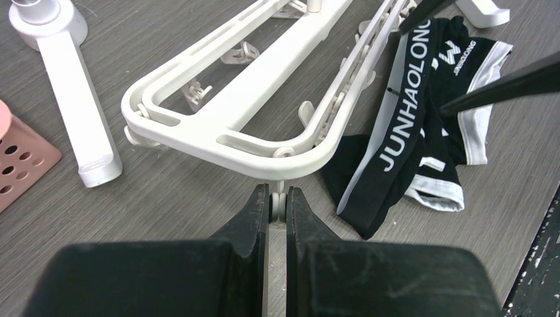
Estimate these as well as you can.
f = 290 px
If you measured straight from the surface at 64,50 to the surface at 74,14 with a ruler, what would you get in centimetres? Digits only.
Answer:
4.1
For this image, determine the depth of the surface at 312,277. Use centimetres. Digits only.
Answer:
3.2
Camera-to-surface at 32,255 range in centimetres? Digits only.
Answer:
23.1
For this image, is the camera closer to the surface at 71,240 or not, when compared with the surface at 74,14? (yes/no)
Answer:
Yes
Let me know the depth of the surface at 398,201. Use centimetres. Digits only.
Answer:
29.2
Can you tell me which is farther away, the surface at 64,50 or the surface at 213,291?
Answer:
surface at 64,50
